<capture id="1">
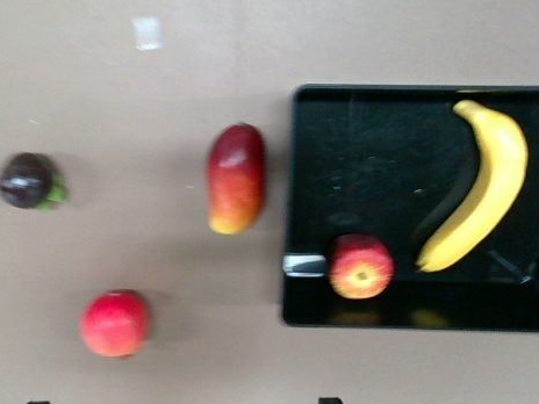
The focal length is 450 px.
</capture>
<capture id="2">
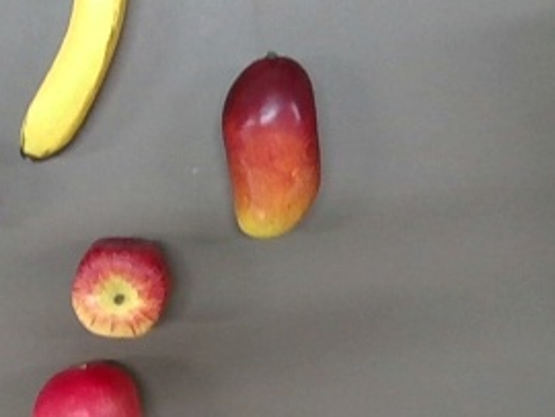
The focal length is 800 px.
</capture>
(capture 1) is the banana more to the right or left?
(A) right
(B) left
A
